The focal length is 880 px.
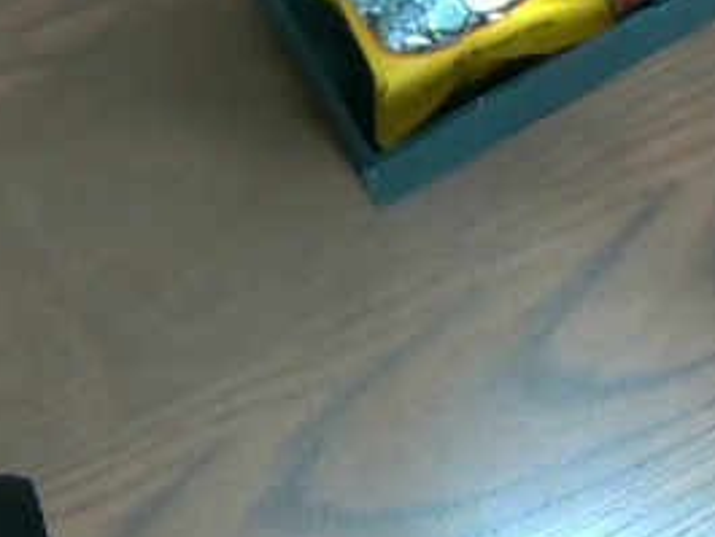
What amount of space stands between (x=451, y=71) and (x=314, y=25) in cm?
7.1

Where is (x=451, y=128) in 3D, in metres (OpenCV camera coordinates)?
(0.033, -0.049, 0.300)

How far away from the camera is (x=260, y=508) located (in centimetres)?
36.9

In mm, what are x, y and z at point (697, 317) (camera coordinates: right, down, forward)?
(143, 20, 358)

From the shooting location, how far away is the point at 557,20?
33.7cm

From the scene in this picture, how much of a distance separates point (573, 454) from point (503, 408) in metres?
0.03

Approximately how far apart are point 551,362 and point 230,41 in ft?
0.65

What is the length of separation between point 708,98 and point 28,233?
300 mm

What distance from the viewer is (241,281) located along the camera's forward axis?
1.242 feet

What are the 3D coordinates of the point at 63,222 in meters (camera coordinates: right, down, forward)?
(-0.125, -0.020, 0.389)

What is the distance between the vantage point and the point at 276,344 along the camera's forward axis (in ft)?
1.23

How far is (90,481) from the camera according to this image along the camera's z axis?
14.85 inches

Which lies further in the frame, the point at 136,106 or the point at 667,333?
the point at 136,106

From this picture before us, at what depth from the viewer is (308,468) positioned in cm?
36.8

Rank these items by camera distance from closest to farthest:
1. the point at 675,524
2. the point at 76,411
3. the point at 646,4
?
the point at 646,4 < the point at 675,524 < the point at 76,411

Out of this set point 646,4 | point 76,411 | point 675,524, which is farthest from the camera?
point 76,411

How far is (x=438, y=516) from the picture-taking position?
0.36m

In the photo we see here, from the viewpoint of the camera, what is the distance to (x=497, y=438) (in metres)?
0.36

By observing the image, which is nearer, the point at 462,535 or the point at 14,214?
the point at 462,535

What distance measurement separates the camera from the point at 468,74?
13.45 inches

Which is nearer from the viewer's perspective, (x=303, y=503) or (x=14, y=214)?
(x=303, y=503)

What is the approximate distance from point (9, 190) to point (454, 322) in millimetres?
201

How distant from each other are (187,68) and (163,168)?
0.05 m
